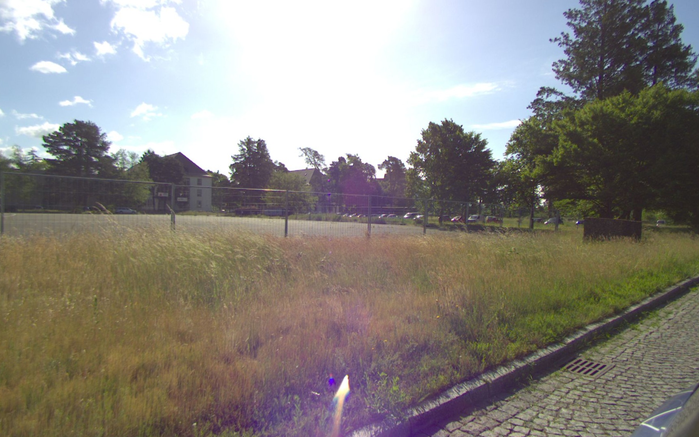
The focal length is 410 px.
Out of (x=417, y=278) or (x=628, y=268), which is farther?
(x=628, y=268)

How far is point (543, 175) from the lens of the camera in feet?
111

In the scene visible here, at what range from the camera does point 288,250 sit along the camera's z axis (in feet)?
25.3

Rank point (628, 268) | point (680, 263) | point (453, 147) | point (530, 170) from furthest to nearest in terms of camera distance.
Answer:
point (453, 147)
point (530, 170)
point (680, 263)
point (628, 268)

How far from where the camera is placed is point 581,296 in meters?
6.94

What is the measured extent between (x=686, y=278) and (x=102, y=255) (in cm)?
1281

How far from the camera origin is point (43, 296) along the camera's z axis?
164 inches

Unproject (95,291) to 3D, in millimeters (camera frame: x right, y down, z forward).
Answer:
(-2991, 828, 4628)

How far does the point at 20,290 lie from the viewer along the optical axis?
4.45m

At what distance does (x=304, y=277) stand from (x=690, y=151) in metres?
31.3

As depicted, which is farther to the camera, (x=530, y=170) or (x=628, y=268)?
(x=530, y=170)

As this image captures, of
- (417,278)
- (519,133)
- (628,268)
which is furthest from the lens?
(519,133)

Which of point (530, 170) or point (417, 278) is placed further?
point (530, 170)

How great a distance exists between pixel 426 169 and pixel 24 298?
44452mm

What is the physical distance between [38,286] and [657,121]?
35.1 metres

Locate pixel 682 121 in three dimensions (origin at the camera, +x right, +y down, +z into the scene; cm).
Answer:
(2182, -611, 2800)

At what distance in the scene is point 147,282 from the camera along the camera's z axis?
15.9ft

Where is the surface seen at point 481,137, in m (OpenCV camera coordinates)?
(13.68, -8.12, 43.22)

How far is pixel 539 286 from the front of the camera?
6.67 meters

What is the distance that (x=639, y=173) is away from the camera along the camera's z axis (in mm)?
29620

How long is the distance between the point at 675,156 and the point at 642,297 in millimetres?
26581

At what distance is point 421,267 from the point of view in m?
7.93

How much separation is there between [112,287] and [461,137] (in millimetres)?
41859
